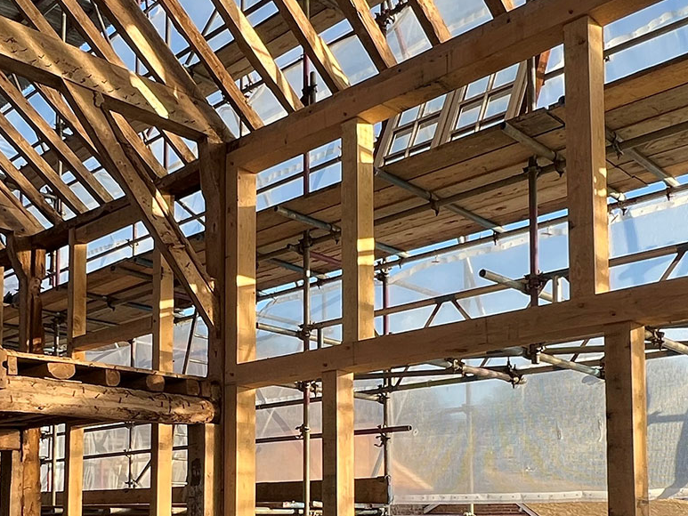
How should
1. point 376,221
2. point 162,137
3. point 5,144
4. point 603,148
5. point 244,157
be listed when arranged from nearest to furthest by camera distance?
point 603,148
point 244,157
point 376,221
point 162,137
point 5,144

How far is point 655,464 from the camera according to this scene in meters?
11.8

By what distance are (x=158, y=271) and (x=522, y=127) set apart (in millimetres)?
3175

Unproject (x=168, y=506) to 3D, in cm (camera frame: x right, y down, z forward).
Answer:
(-142, 201, 825)

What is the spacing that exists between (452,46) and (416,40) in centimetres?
520

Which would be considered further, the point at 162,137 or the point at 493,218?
the point at 162,137

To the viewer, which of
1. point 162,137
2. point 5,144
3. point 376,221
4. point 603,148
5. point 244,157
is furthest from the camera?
point 5,144

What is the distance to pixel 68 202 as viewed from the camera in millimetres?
9720

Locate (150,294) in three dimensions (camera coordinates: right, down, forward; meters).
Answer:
(-2.23, 0.42, 11.79)

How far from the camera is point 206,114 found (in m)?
8.10

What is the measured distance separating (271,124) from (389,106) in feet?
3.41

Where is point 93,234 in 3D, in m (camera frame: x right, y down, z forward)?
(-2.25, -0.21, 9.19)

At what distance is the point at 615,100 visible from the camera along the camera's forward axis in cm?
678

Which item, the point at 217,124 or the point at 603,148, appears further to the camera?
the point at 217,124

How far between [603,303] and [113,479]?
48.4 ft

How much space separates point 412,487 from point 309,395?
4.69 metres

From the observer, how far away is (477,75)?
258 inches

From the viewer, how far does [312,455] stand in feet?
46.0

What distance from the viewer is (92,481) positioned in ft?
62.6

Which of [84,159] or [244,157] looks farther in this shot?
[84,159]

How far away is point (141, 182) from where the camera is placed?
7.96m

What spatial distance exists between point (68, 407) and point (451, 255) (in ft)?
22.2

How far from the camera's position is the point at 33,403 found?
22.4 feet
